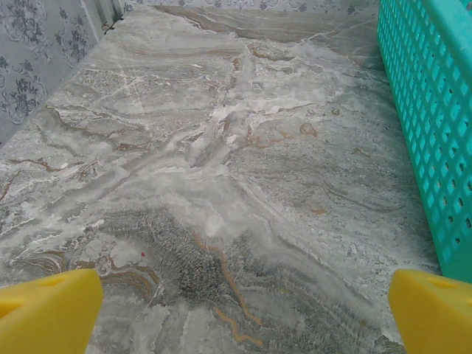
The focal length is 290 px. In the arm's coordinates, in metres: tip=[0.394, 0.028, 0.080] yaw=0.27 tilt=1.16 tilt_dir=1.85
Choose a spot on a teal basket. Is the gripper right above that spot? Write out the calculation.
Teal basket: pixel (425, 35)
Going straight down, the gripper lands at: (245, 333)
Error right in the image ≈ 0.101 m
Error up in the image ≈ 0.130 m
Image right, in the arm's axes = (cos(yaw), sin(yaw)) = (cos(0.27), sin(0.27)) = (0.964, 0.267)
Image up, in the arm's axes = (-sin(yaw), cos(yaw)) = (-0.267, 0.964)
Move = error right × image right + error up × image up = 0.101 × (0.964, 0.267) + 0.130 × (-0.267, 0.964) = (0.063, 0.152) m
New position = tip + move = (0.394, 0.028) + (0.063, 0.152) = (0.457, 0.180) m
Length of the move = √(0.063² + 0.152²) = 0.165 m
Lined up (within 0.02 m)? 0.165 ≥ 0.02, so no
